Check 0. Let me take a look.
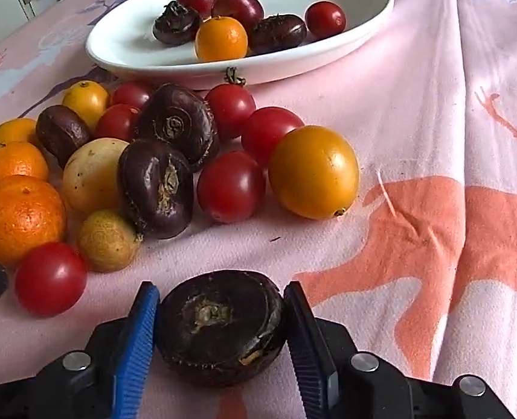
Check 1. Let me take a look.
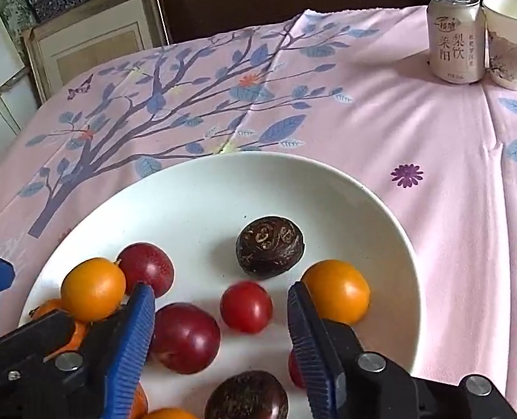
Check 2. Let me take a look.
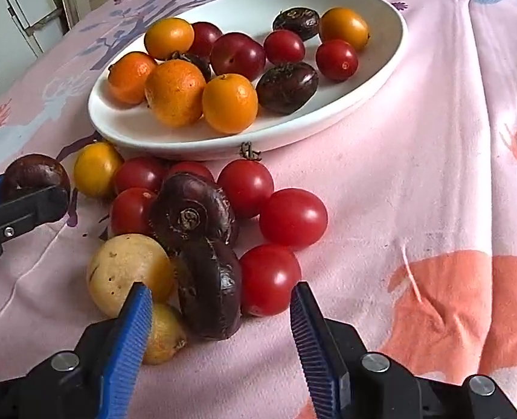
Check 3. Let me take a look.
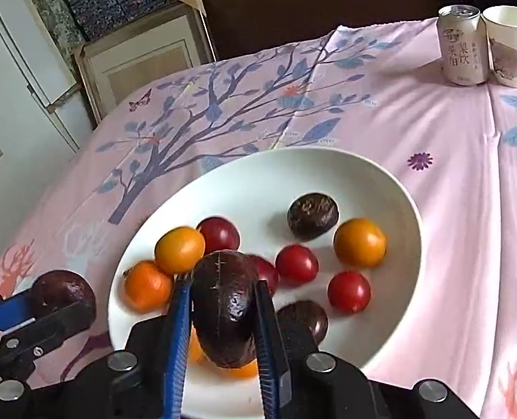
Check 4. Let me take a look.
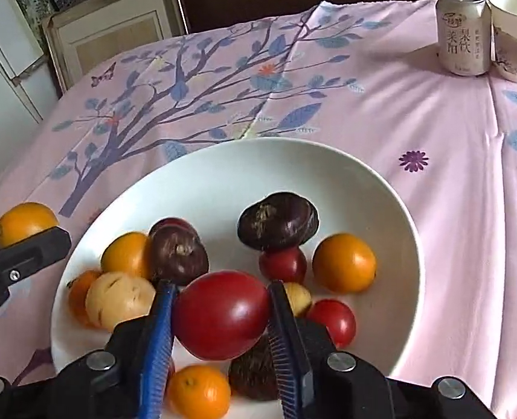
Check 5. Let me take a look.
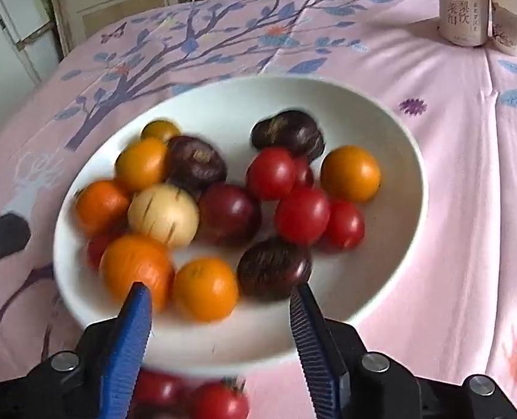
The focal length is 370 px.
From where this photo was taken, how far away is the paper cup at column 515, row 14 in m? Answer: 0.295 m.
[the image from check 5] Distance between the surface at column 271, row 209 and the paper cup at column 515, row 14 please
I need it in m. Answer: 0.355 m.
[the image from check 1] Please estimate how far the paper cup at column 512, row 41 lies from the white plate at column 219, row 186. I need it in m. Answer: 0.315 m.
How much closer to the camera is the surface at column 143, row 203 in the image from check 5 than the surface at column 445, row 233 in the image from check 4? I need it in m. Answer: 0.043 m.
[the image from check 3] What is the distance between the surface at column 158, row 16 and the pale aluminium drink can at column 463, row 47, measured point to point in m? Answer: 1.178 m.
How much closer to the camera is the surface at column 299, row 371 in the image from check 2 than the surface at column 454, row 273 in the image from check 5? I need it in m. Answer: 0.064 m.
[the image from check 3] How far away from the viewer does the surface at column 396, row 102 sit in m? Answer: 0.417 m.
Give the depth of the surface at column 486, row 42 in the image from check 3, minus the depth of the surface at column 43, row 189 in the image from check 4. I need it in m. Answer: -0.071 m.
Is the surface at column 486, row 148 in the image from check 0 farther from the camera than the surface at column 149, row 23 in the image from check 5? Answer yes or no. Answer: No.
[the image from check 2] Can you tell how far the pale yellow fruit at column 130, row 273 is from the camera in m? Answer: 0.156 m.
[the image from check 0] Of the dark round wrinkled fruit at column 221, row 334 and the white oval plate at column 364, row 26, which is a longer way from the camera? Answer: The white oval plate.
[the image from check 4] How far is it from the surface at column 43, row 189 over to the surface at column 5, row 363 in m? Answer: 0.241 m.
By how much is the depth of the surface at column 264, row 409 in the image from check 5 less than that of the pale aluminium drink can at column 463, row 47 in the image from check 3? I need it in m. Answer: 0.184 m.
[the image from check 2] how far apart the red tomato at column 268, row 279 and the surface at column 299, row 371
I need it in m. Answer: 0.039 m.
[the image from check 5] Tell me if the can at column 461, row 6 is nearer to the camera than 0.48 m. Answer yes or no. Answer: Yes.
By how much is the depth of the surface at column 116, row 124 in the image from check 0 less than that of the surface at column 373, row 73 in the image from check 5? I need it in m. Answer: 0.170 m.
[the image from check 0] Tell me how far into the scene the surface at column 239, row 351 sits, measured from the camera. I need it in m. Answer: 0.099 m.
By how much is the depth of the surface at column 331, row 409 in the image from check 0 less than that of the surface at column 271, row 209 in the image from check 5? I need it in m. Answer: 0.169 m.
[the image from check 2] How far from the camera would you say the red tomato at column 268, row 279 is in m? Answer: 0.145 m.
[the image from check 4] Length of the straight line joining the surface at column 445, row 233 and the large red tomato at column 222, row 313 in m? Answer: 0.197 m.
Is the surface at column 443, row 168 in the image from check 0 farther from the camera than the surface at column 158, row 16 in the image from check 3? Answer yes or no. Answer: No.
